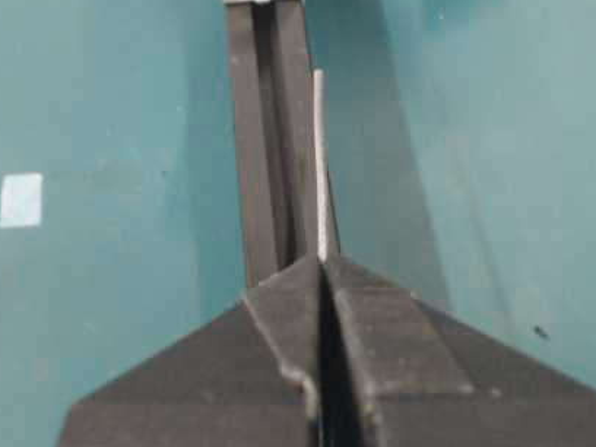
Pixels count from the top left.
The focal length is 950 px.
- Where along the depth axis is the spot at pixel column 256, row 240, counting from the camera?
- 19.5 cm
- Okay, how far behind the spot at pixel column 241, row 327 does the spot at pixel column 438, row 260 sit?
- 12.7 cm
- The spot at pixel column 412, row 18 closer than the spot at pixel column 576, row 196? Answer yes or no.
- no
- Find the distance between the spot at pixel column 5, row 300 and the camera.
- 22.9 cm
